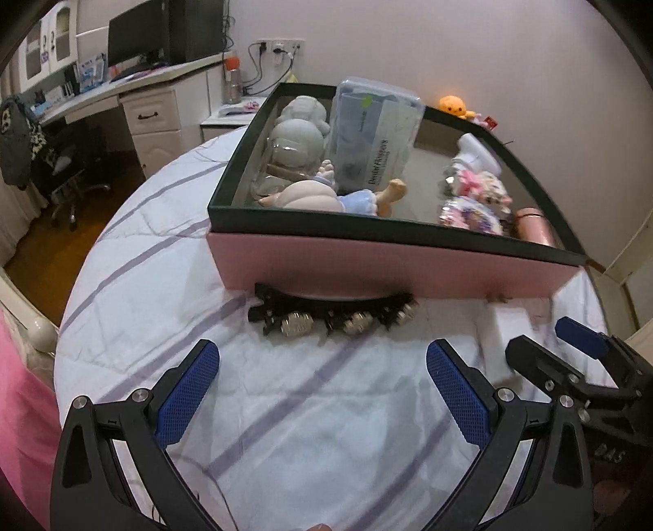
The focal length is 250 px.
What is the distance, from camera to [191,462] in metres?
0.077

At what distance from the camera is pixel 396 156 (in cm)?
15.9

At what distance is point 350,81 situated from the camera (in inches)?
4.95

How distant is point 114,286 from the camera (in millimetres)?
122

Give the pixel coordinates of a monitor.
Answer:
[138, 36]

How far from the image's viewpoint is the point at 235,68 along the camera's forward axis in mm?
866

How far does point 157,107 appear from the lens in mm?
663

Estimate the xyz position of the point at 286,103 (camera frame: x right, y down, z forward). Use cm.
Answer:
(-3.8, -19.0, 24.2)

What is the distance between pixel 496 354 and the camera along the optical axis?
11.7 cm

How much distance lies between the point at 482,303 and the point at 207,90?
1.217m

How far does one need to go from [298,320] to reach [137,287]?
10.3cm

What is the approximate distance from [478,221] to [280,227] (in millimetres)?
143

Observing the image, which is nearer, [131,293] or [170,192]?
[131,293]

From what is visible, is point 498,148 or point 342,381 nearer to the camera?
point 342,381

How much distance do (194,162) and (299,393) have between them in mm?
221

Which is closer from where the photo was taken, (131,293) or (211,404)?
(211,404)

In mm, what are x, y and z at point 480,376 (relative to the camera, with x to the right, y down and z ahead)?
(59, 40, 72)

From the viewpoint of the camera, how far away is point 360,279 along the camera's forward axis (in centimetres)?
12.9
